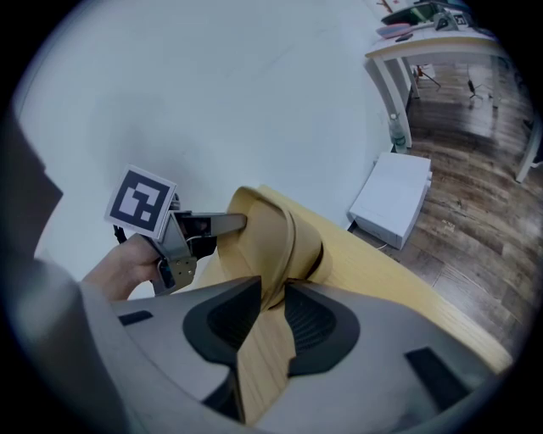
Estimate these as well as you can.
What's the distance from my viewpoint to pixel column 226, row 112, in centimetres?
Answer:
28.9
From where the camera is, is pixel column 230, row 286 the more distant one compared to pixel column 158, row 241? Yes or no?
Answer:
No
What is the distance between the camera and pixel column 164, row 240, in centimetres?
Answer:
11.6
